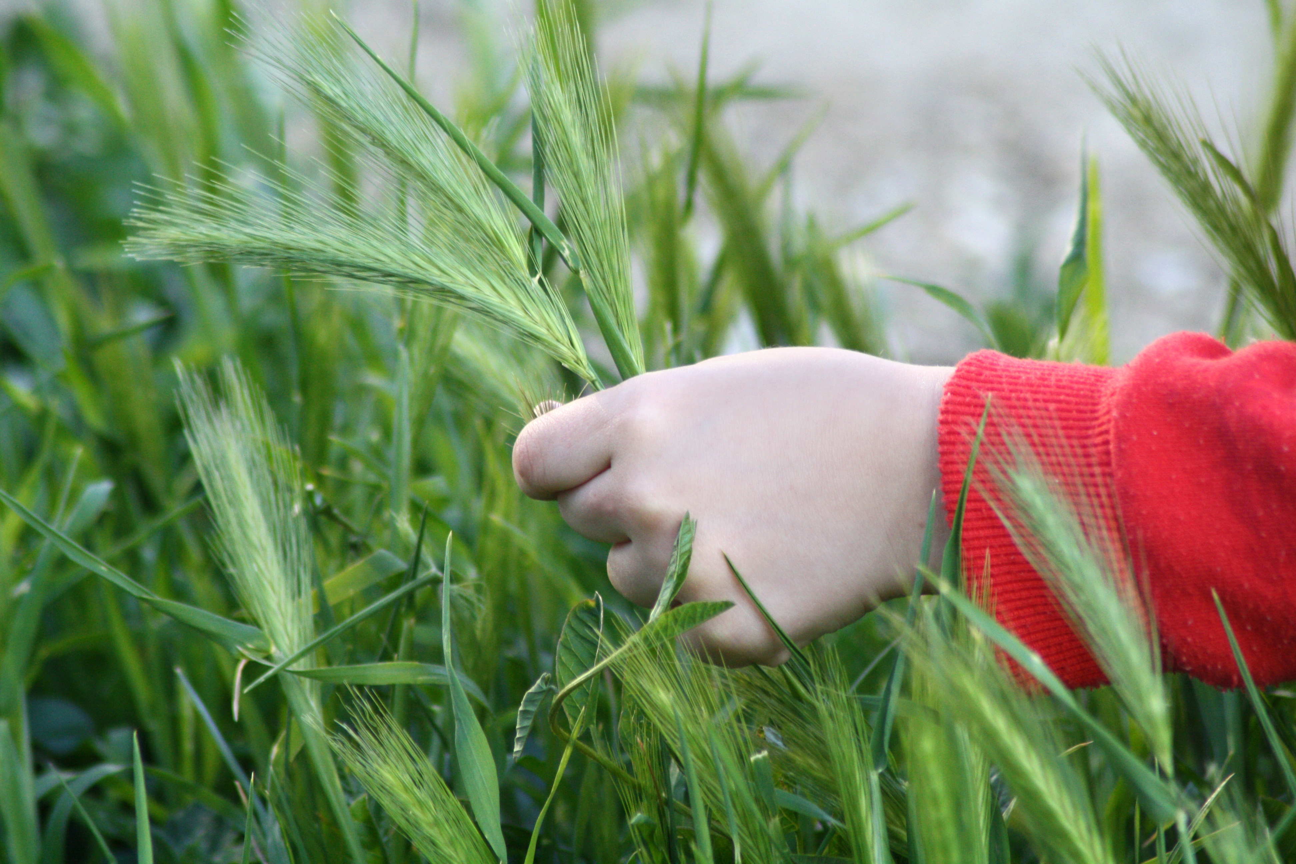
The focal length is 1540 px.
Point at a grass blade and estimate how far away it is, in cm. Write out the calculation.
Position in the image: (1100, 735)
Endpoints: (942, 579), (1176, 812)
Span in pixels = √((1176 - 942)² + (812 - 579)²) = 330 px
Actual span ≈ 5.3 cm
Distance from the camera = focal length · actual span / span in pixels = 1540 · 5.3 / 330 = 24.7 cm
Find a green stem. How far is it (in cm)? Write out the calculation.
Position in the image: (477, 158)
Endpoints: (332, 13), (578, 272)
Span in pixels = √((578 - 332)² + (272 - 13)²) = 357 px
Actual span ≈ 7.1 cm
Distance from the camera = focal length · actual span / span in pixels = 1540 · 7.1 / 357 = 30.6 cm
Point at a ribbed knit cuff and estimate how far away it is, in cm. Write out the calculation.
Position in the image: (1062, 450)
Endpoints: (1020, 362), (1020, 672)
Span in pixels = 672 - 362 = 310 px
Actual span ≈ 6.7 cm
Distance from the camera = focal length · actual span / span in pixels = 1540 · 6.7 / 310 = 33.3 cm
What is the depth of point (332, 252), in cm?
31.3
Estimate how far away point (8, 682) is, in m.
0.358
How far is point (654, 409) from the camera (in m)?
0.330
